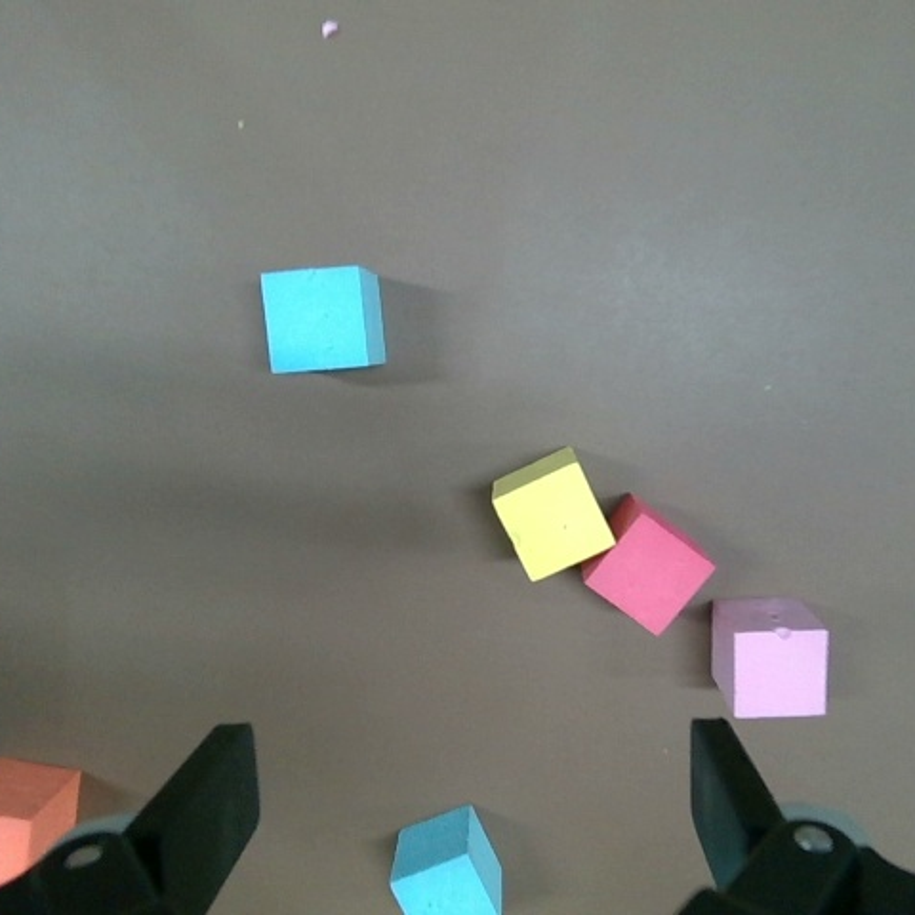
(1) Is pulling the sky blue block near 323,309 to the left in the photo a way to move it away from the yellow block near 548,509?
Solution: yes
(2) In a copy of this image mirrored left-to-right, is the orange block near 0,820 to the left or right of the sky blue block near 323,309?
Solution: right
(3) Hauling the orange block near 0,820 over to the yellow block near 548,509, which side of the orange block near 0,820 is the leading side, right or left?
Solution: right
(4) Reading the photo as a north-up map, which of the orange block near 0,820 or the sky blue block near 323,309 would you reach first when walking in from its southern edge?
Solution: the orange block
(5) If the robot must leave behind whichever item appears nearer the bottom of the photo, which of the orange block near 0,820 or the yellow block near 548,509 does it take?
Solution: the yellow block
